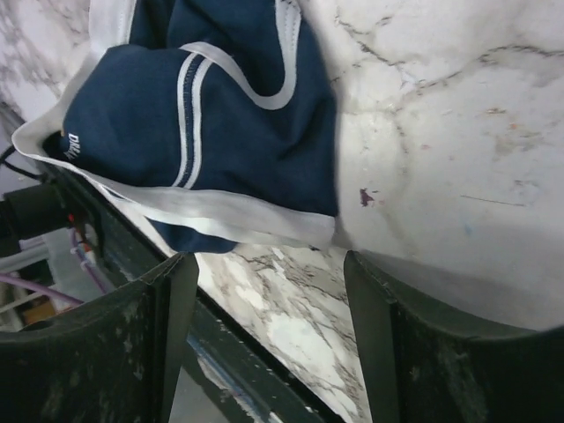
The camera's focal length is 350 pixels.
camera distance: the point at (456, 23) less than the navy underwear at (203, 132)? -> yes
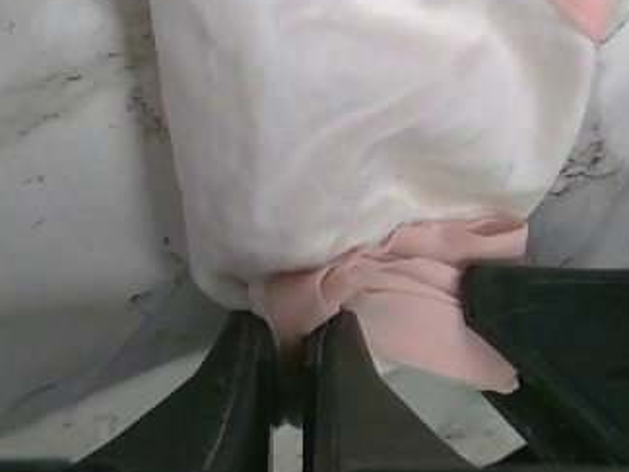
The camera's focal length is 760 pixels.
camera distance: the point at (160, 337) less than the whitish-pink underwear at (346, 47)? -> no
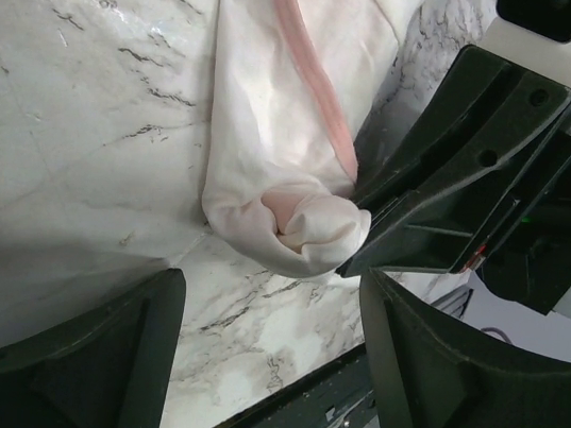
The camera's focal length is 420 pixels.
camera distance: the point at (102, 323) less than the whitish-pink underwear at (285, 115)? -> yes
